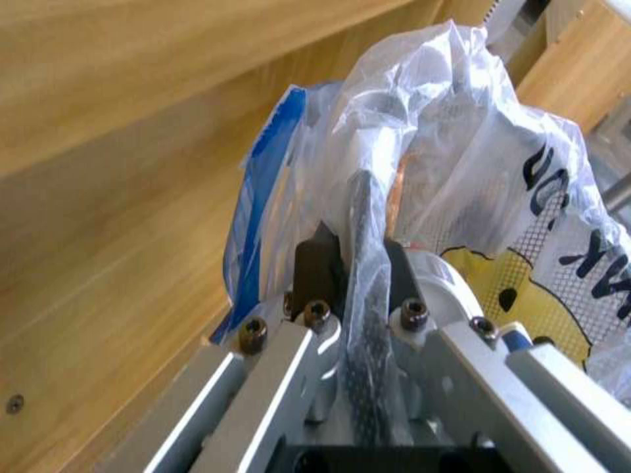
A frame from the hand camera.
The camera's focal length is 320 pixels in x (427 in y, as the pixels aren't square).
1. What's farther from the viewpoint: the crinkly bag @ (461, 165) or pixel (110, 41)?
the crinkly bag @ (461, 165)
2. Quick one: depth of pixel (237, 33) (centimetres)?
Around 21 cm.
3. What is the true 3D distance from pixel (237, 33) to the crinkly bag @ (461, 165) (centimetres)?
Somewhere around 16 cm.
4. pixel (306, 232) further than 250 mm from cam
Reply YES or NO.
NO
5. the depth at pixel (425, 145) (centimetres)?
Its depth is about 20 cm.
